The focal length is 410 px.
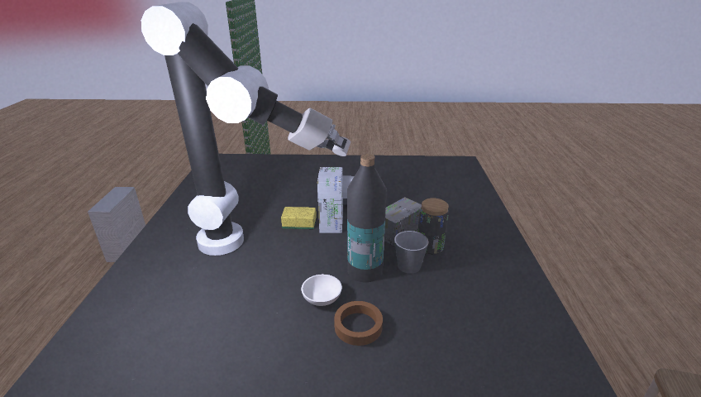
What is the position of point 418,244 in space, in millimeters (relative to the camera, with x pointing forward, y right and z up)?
(1041, 173, -116)

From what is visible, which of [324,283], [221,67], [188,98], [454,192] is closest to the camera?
[221,67]

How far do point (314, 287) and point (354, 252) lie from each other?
0.124 meters

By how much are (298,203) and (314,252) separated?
10.47 inches

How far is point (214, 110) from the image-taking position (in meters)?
0.814

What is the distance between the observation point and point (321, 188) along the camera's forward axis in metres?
1.102

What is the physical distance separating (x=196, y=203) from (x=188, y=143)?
0.155 meters

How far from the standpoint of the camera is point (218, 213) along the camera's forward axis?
1.020 meters

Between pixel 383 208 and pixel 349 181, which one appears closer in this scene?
pixel 383 208

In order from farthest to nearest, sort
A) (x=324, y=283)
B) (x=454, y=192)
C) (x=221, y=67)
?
(x=454, y=192) > (x=324, y=283) > (x=221, y=67)

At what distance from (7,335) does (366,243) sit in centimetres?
212.3

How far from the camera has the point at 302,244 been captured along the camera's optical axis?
1.126 metres

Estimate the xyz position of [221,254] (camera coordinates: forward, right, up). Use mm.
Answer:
(1079, -338, -147)

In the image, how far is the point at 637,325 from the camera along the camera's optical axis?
2.079m

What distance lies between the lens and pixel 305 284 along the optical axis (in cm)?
94.7

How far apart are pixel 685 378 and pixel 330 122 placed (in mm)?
1380

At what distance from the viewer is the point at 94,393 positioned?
735 millimetres

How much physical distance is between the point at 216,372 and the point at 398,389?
34.1 centimetres

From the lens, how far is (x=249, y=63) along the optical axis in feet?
8.969

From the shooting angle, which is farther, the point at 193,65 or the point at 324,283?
the point at 324,283

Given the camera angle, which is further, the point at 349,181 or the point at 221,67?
the point at 349,181

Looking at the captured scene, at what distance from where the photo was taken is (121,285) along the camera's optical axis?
98.1 centimetres

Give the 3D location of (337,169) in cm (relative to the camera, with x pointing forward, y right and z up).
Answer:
(116.1, -3.6, 8.3)
